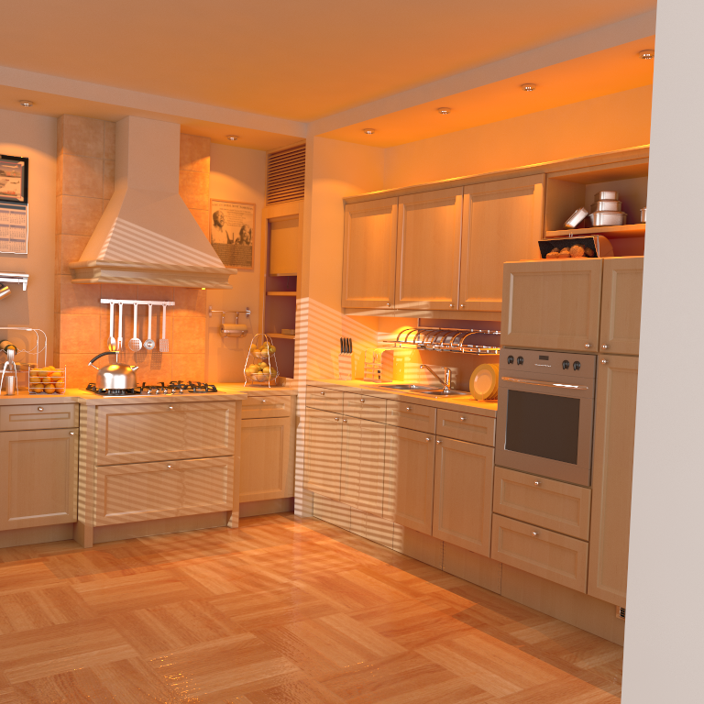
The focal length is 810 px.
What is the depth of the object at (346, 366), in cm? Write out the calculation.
Edge pixels: (345, 353), (345, 380)
Physical size: about 18.9 cm
Apparent size = 380 - 353 = 27 px
Depth = focal length * physical size / apparent size = 810 * 18.9 / 27 = 567.0 cm
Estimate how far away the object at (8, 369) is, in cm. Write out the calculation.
Edge pixels: (8, 342), (8, 394)
Physical size: about 30.0 cm
Apparent size = 394 - 342 = 52 px
Depth = focal length * physical size / apparent size = 810 * 30.0 / 52 = 467.3 cm
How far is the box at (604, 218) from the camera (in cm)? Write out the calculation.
Edge pixels: (587, 219), (627, 217)
Physical size: about 19.8 cm
Apparent size = sqrt((627 - 587)^2 + (219 - 217)^2) = 40 px
Depth = focal length * physical size / apparent size = 810 * 19.8 / 40 = 400.9 cm
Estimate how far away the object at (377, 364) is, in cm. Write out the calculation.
Edge pixels: (379, 347), (379, 381)
Physical size: about 23.4 cm
Apparent size = 381 - 347 = 34 px
Depth = focal length * physical size / apparent size = 810 * 23.4 / 34 = 557.5 cm
